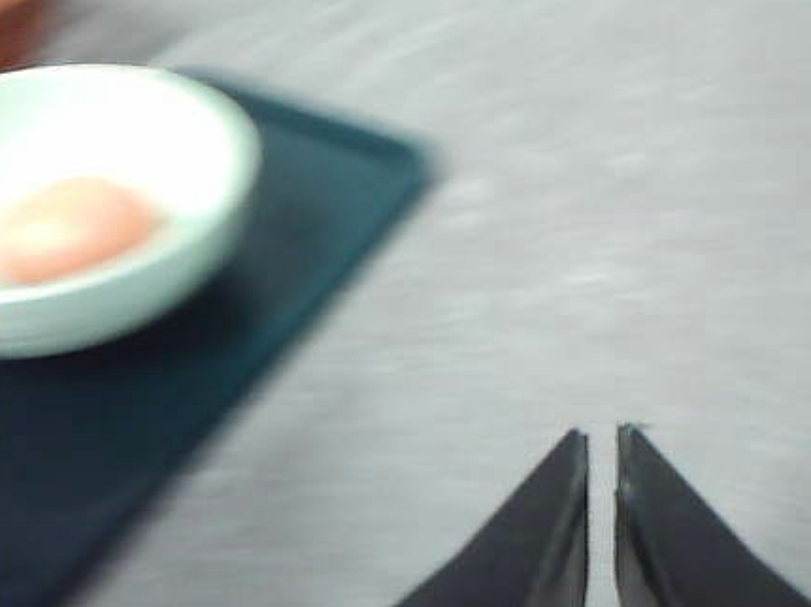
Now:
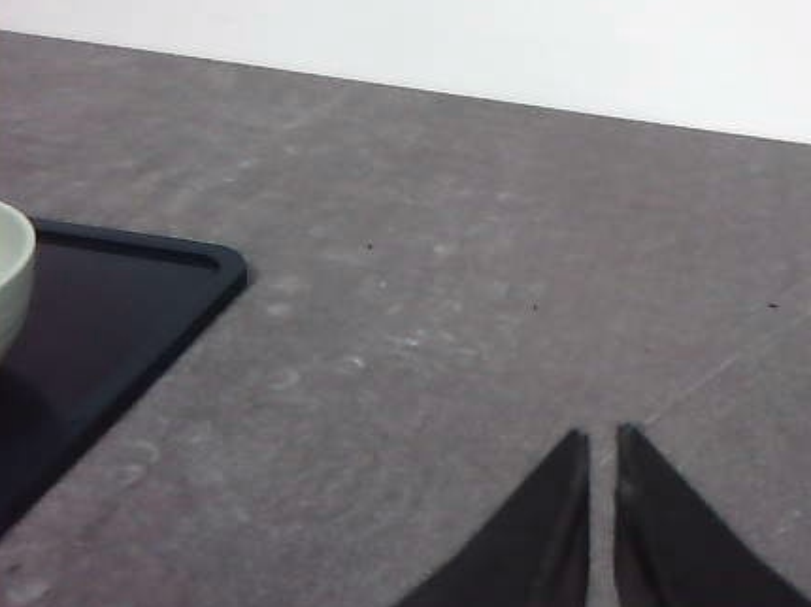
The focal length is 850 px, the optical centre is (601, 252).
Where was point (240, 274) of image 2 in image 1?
[428, 176]
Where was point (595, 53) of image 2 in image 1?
out of view
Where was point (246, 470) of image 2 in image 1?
[423, 409]
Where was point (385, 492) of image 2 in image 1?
hidden
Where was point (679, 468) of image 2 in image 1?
out of view
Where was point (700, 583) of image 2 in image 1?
on the gripper
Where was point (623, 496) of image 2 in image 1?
on the gripper
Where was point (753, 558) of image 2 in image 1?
on the gripper
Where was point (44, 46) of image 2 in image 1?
out of view
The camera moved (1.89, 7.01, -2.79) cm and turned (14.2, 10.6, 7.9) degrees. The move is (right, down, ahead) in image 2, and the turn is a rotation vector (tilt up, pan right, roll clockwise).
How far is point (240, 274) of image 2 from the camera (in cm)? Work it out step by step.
Same point in image 1: (428, 176)
Lens distortion: small
Corrected for the turn = (428, 176) rotated by (-14.2, -10.6, -7.9) degrees = (258, 428)
Shift in y = 428 - 274 = 154 px
Pixels from centre = 428 - 252 = 176 px
Depth = (focal length * move down - pixels from centre * move ahead) / shift = (850 * 7.01 - 176 * (-2.79)) / 154 = (5958.5 - (-491.04)) / 154 = 6449.54 / 154 = 41.9 cm
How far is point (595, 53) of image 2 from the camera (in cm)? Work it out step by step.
Same point in image 1: out of view, so can't triangulate
Depth by eye ≈ 69.3 cm
